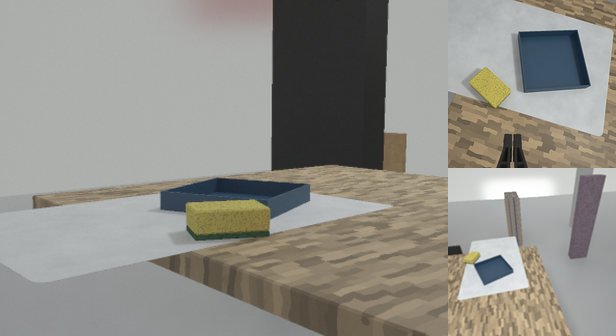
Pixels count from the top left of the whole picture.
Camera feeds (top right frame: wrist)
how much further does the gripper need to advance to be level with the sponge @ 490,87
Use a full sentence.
Ignoring sideways offset, the sponge @ 490,87 is ahead of the fingertips along the tool axis by 24.0 centimetres.
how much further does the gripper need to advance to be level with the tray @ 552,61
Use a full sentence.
Ignoring sideways offset, the tray @ 552,61 is ahead of the fingertips along the tool axis by 32.5 centimetres.
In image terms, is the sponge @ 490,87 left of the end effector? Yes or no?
Yes.
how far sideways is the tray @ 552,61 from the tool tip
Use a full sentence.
The lateral move that lines the hand up with the tray @ 552,61 is 10.6 centimetres to the right.
